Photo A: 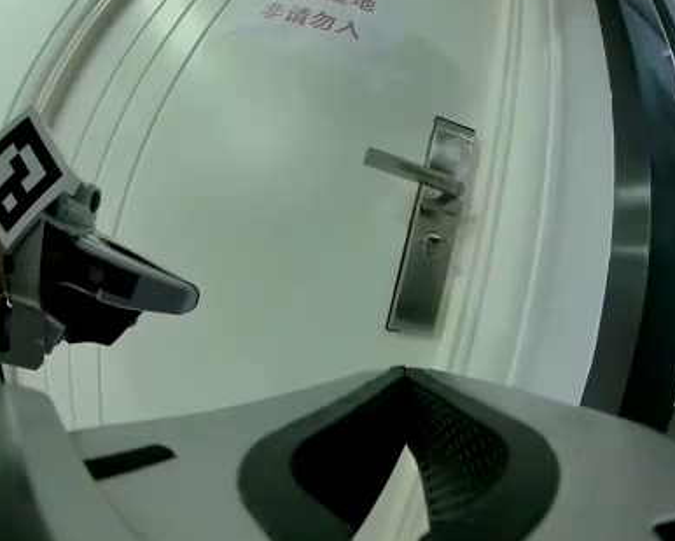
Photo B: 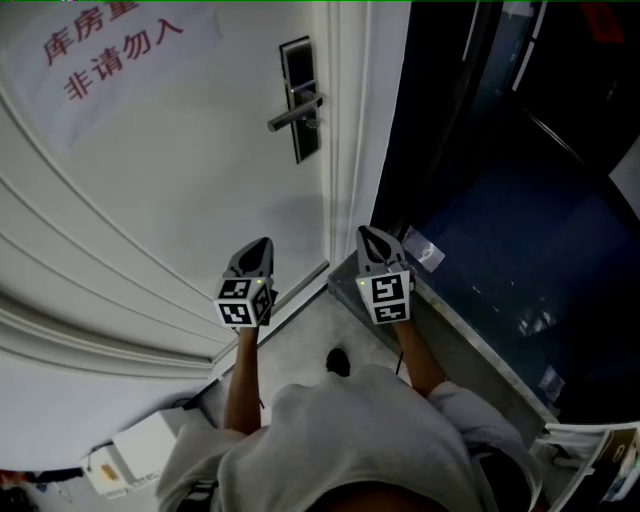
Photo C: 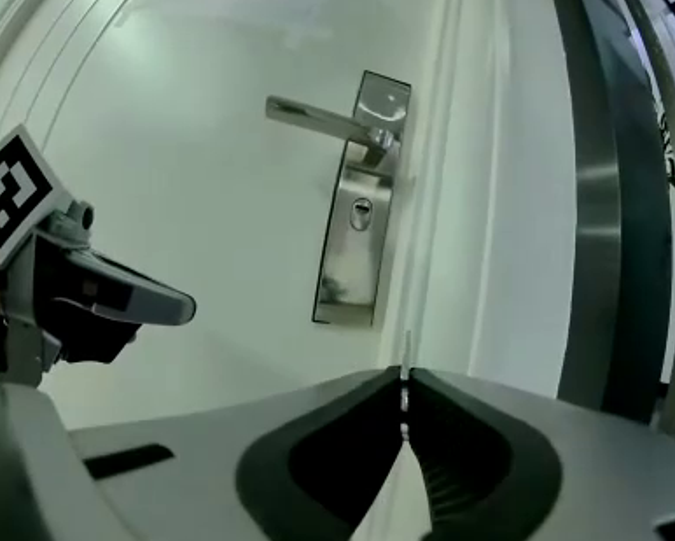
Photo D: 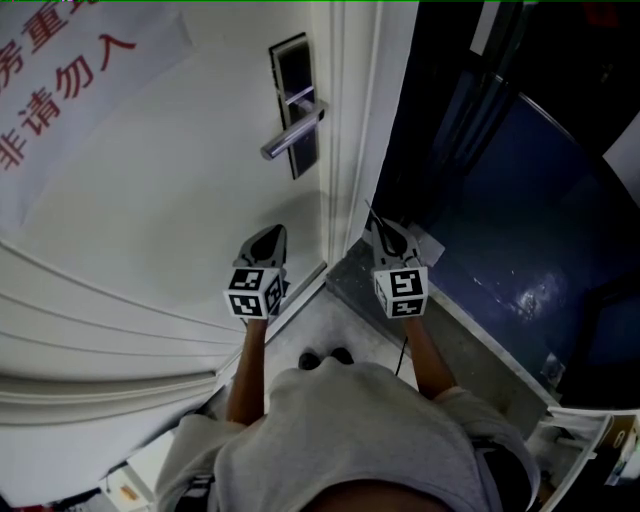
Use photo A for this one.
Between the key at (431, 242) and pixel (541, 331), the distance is 22.5 centimeters.
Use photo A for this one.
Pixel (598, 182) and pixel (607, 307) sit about 24.1 centimeters from each other.
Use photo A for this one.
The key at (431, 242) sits 35.5 centimeters from the camera.
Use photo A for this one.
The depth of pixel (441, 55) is 35.4 centimeters.
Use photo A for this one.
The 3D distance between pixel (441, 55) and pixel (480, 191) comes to 26.9 centimeters.
